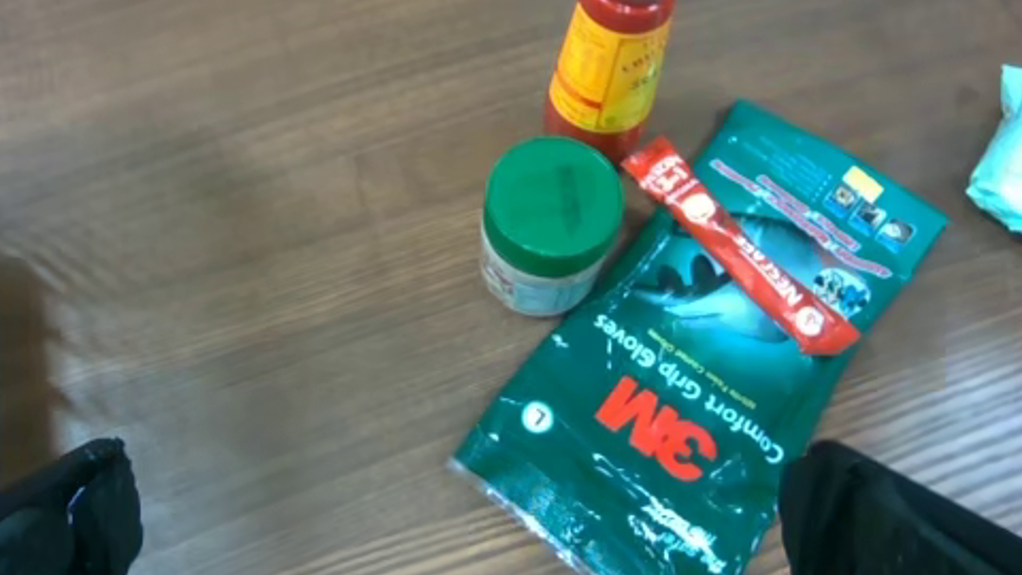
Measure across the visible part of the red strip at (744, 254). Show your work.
Actual span ≈ 15.4 cm
Opposite edges: (640, 149), (840, 352)
Span in the image = √((840 - 640)² + (352 - 149)²) = 285 px
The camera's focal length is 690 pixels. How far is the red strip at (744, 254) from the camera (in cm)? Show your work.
Depth = focal length · actual span / span in the image = 690 · 15.4 / 285 = 37.3 cm
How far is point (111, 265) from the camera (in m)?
0.402
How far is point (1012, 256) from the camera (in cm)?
40.4
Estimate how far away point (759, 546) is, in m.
0.326
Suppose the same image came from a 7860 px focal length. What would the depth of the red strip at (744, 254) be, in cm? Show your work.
Depth = focal length · actual span / span in the image = 7860 · 15.4 / 285 = 424.7 cm
